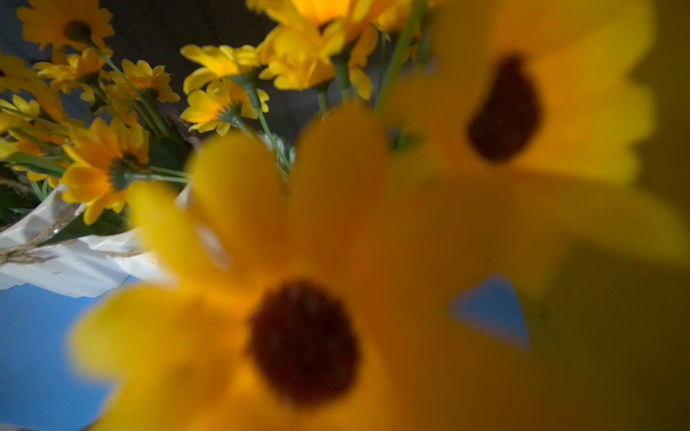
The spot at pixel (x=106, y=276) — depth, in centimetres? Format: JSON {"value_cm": 19.6}
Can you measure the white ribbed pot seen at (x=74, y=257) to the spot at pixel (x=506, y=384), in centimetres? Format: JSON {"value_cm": 25.6}
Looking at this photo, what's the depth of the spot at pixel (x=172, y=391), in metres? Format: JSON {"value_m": 0.065}
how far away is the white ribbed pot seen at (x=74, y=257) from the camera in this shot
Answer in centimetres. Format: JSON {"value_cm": 17.3}
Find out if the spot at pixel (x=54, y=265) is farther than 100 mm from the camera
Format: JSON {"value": true}
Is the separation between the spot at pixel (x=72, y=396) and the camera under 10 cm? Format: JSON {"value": false}
